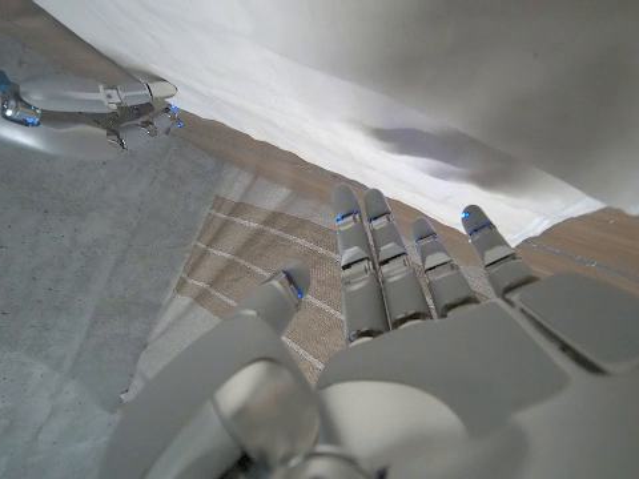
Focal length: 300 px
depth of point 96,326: 37.5 inches.
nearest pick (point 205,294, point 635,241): Point 635,241.
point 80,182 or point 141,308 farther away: Point 141,308.
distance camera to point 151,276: 39.9 inches.
